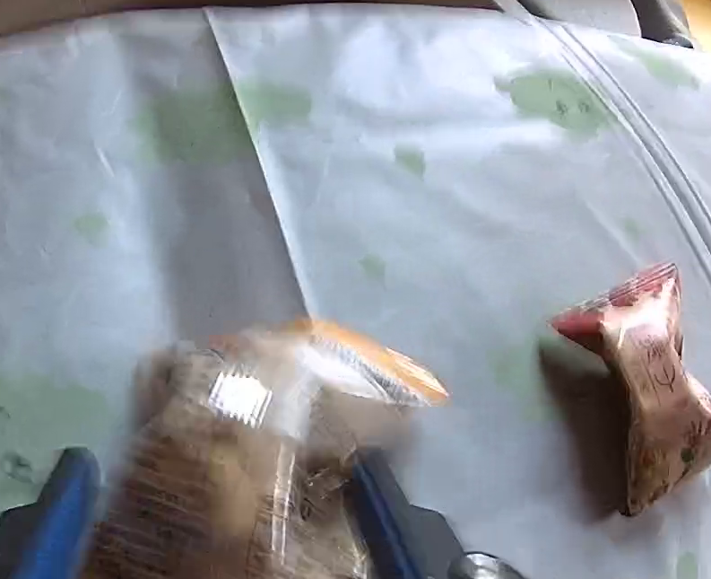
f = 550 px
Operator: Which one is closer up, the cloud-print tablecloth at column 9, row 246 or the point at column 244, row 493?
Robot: The point at column 244, row 493.
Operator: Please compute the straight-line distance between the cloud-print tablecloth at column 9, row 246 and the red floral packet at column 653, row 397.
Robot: 19.3 cm.
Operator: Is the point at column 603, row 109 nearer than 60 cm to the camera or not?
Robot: Yes.
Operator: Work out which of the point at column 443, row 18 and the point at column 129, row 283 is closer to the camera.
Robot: The point at column 129, row 283.
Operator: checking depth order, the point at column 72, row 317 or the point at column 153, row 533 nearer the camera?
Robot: The point at column 153, row 533.
